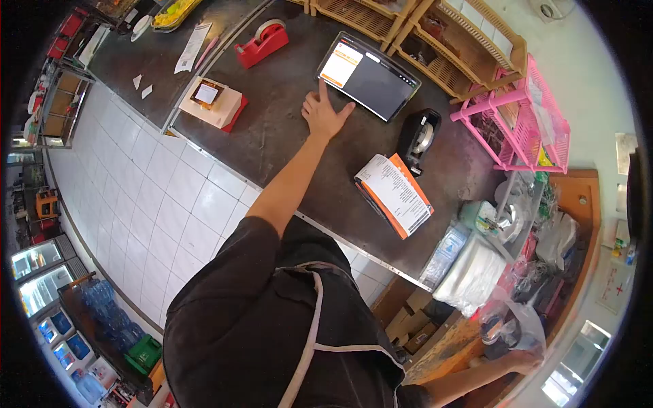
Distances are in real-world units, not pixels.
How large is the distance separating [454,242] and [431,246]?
95mm

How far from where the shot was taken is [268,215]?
0.327 metres

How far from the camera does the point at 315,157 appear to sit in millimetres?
437

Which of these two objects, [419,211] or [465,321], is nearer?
[419,211]

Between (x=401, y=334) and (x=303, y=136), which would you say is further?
(x=401, y=334)

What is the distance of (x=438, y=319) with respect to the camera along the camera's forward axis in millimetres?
1130

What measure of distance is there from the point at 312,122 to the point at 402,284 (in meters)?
1.351

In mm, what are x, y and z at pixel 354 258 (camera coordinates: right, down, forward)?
(210, 419, 1470)

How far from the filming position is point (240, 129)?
0.535 meters

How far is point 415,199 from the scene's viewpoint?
1.484 ft

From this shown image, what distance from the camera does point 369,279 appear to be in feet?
4.782

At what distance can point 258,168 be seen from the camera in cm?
54.3

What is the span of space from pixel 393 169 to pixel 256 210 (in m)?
0.303

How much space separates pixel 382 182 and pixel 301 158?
0.591 ft

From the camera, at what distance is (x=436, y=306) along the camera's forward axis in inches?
45.97

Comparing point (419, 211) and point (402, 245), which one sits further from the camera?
point (402, 245)

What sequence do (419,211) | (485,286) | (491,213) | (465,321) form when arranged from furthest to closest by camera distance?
(465,321)
(485,286)
(491,213)
(419,211)

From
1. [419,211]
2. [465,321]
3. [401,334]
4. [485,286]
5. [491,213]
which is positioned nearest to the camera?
[419,211]

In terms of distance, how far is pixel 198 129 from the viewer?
1.701ft

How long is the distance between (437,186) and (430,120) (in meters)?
0.224

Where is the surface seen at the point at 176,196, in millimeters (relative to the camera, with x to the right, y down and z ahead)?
(-1141, -35, 1291)

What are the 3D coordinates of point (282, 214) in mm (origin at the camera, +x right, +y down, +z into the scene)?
(-74, 21, 346)

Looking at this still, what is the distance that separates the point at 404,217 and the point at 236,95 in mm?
513
